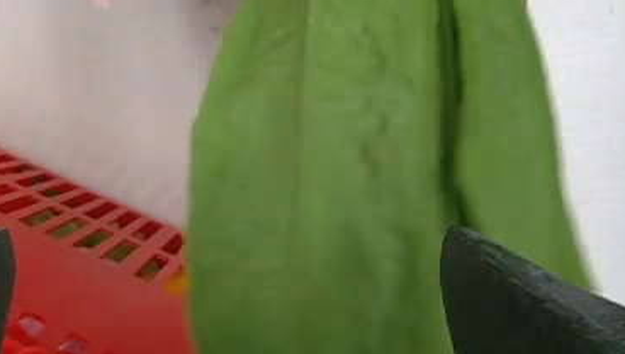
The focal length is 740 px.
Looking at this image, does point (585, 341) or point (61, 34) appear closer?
point (585, 341)

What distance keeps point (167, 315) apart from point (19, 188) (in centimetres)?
13.0

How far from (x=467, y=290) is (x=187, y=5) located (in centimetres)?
32.2

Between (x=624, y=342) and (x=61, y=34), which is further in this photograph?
(x=61, y=34)

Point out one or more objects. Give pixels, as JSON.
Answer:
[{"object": "leaves", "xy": [352, 167]}]

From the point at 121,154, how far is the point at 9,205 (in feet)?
0.315

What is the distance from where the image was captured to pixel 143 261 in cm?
35.9

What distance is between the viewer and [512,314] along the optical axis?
11.6 cm

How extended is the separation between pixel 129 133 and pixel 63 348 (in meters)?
0.219

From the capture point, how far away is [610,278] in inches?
16.69

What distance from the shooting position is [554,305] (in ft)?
0.345

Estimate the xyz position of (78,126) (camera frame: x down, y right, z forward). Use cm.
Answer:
(-3.1, -14.5, 44.3)

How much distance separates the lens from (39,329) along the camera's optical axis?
0.250 meters

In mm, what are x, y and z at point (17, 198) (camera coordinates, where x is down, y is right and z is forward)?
(11, -153, 368)

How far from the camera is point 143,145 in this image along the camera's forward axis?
1.447ft

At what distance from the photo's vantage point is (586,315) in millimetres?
102

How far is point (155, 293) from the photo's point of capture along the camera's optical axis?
32.8 centimetres

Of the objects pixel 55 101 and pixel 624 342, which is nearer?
pixel 624 342
